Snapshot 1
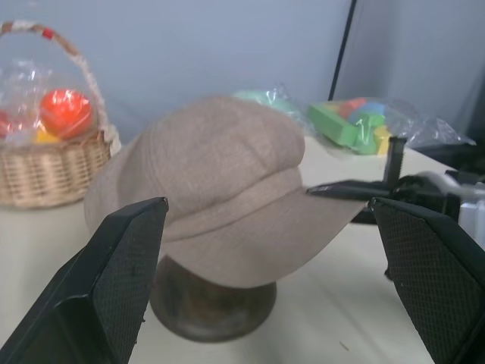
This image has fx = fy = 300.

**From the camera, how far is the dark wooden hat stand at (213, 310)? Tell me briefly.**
The dark wooden hat stand at (213, 310) sits about 32.0 centimetres away.

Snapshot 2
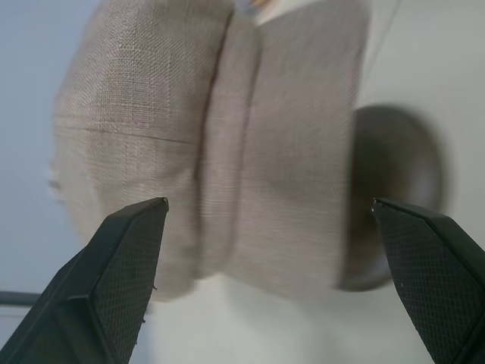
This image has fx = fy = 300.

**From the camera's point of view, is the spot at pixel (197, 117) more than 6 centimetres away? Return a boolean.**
true

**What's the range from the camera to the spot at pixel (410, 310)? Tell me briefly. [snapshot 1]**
Roughly 8.1 centimetres from the viewpoint.

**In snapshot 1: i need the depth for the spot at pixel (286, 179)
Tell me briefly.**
It's 21.6 centimetres away.

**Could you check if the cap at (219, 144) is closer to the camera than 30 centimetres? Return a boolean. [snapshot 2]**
true

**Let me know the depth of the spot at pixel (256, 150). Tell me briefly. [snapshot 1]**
I'd estimate 19.9 centimetres.

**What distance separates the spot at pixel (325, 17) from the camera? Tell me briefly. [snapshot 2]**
About 14.7 centimetres.

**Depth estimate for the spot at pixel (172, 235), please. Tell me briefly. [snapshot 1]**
Roughly 19.2 centimetres.

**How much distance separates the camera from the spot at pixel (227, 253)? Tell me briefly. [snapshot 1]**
18.8 centimetres from the camera.

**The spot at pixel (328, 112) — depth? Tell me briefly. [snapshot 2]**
It's roughly 14.0 centimetres from the lens.

